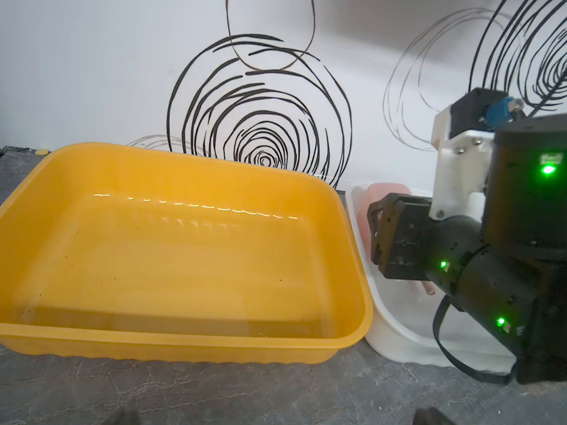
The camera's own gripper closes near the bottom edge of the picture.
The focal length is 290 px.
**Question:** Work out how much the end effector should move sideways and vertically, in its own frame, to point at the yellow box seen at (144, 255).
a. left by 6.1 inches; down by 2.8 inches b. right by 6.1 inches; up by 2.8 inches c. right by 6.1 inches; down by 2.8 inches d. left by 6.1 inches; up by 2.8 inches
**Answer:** a

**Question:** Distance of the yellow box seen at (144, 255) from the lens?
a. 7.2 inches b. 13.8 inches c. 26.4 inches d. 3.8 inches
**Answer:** b

